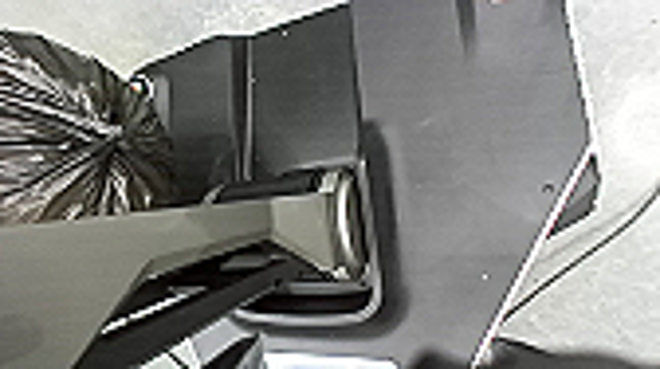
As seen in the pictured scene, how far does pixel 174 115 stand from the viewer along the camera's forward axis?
1.770ft

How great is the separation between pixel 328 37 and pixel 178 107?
0.248 m

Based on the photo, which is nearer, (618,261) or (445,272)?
(445,272)

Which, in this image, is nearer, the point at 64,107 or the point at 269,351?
the point at 64,107

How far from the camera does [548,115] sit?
13.98 inches

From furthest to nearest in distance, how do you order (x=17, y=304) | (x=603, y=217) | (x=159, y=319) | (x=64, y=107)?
(x=603, y=217), (x=64, y=107), (x=159, y=319), (x=17, y=304)

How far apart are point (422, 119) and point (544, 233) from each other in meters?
0.168

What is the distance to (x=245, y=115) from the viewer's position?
1.708 feet

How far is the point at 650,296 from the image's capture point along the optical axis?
0.557 metres

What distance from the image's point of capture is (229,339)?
0.455 m

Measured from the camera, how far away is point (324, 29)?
0.493 m

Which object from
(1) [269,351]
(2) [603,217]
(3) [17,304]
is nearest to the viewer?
(3) [17,304]

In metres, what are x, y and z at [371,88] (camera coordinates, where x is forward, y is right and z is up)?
(0.422, 0.050, 0.114)

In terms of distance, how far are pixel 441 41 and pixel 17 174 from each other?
1.388 ft

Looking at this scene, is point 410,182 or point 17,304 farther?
point 410,182

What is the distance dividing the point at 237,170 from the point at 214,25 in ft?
1.687

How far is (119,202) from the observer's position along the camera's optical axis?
1.110ft

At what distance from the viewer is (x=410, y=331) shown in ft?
1.206

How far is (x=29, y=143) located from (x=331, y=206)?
260 millimetres

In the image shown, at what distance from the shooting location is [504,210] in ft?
1.174

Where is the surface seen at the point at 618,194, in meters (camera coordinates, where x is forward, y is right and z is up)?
(0.572, 0.467, -0.016)

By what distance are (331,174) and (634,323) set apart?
0.580 metres

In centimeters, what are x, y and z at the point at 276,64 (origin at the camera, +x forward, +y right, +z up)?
(51.7, -7.6, 17.5)
